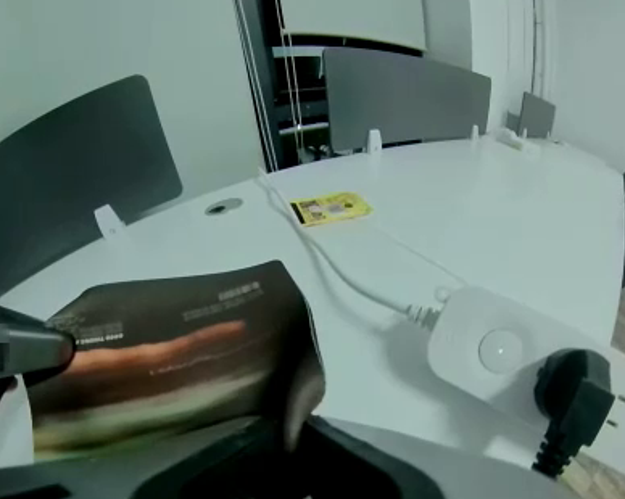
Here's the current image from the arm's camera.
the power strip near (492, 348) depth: 0.097 m.
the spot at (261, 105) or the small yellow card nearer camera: The small yellow card.
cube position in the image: Not in view.
